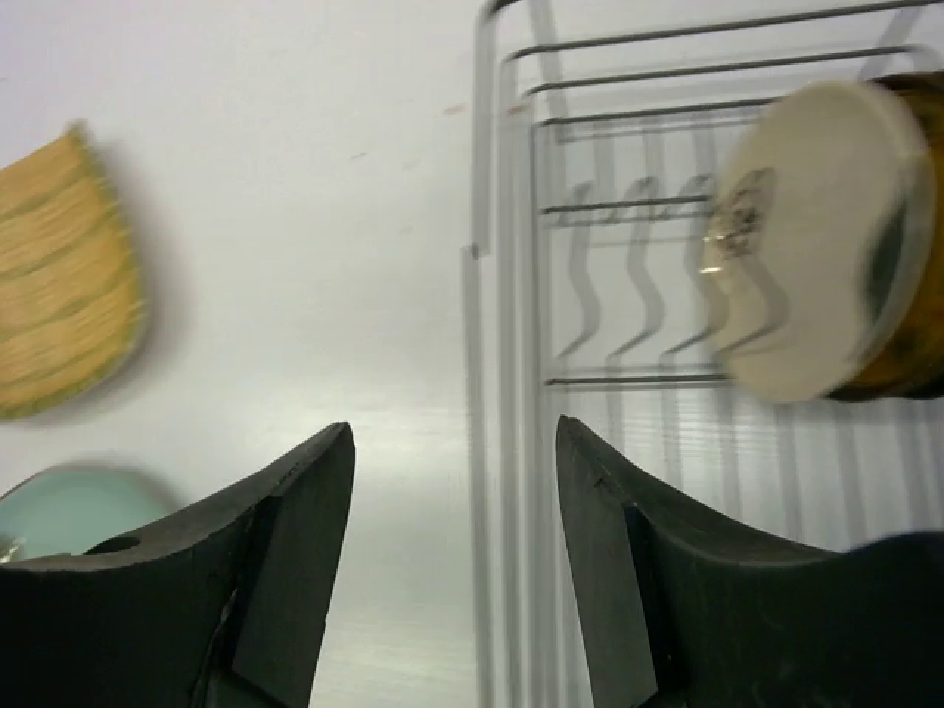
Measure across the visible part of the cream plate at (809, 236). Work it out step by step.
True size ~ 13.6 cm
Edges: (819, 83), (819, 397)
Size in pixels = 397 - 83 = 314 px
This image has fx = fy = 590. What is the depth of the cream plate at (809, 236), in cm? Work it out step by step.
Distance = focal length * true size / size in pixels = 590 * 13.6 / 314 = 25.6 cm
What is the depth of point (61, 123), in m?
0.47
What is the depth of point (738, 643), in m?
0.05
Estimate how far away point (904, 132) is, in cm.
22.1
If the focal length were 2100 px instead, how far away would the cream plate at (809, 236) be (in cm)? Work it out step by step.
Distance = focal length * true size / size in pixels = 2100 * 13.6 / 314 = 91.0 cm
